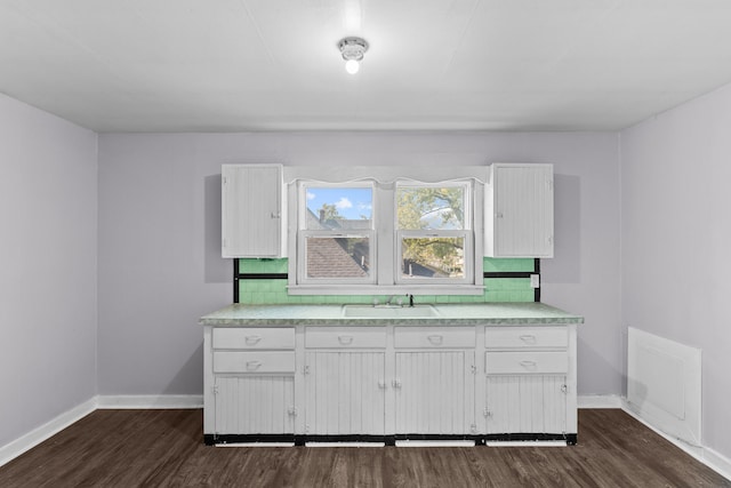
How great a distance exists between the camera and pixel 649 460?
2971 millimetres

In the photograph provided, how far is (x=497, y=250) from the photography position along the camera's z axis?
363 centimetres

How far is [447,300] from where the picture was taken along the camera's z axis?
3.89m

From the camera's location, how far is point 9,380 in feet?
9.89

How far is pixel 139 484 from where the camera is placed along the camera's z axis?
8.84ft

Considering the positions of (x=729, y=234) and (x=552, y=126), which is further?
(x=552, y=126)

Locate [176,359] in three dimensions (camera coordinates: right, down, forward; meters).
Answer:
(-1.65, 1.01, 3.91)

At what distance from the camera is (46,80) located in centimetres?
269

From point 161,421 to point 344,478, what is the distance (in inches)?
68.5

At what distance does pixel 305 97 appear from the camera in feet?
9.93

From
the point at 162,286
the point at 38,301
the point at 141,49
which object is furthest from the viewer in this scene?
the point at 162,286

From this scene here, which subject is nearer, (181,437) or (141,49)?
(141,49)

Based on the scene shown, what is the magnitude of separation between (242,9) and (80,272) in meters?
2.88

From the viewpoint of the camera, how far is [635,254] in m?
3.70

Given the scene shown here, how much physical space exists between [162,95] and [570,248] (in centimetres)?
344

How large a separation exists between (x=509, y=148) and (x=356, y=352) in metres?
2.22

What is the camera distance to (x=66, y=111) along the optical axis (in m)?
3.32

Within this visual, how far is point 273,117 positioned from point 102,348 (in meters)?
2.52

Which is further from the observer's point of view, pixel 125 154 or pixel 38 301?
pixel 125 154

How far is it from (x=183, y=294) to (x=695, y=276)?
3942 mm

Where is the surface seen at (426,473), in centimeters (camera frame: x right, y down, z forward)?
(38, 144, 281)

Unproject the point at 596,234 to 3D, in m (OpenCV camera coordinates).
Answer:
(2.03, -0.08, 3.92)

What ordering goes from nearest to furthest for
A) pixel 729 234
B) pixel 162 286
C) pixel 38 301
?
pixel 729 234, pixel 38 301, pixel 162 286
